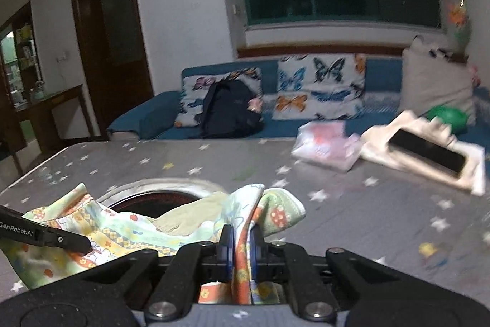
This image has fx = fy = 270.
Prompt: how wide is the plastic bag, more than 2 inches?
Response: yes

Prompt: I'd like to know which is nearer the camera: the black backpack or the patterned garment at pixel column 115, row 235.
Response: patterned garment

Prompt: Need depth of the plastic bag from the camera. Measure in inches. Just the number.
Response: 18.6

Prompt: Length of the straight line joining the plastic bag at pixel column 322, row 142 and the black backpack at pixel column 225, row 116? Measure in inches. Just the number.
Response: 42.4

